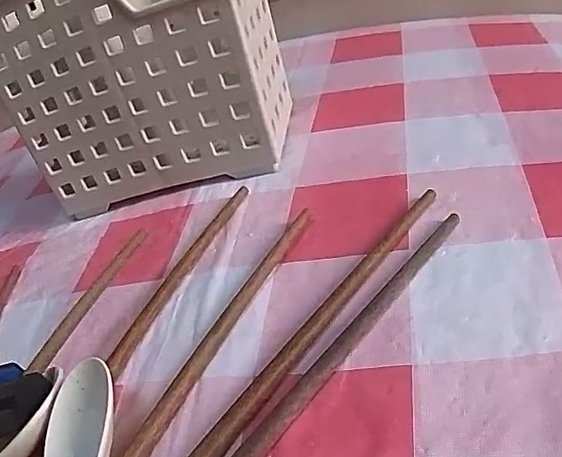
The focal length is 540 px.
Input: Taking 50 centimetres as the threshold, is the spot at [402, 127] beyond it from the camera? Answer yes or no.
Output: no
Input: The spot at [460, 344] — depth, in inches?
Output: 6.8 inches
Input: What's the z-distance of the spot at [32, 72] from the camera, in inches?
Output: 10.4 inches
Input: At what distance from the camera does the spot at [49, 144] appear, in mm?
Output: 292 millimetres
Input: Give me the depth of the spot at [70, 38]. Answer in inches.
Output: 9.9 inches
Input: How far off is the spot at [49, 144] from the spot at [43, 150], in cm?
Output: 0.6 centimetres
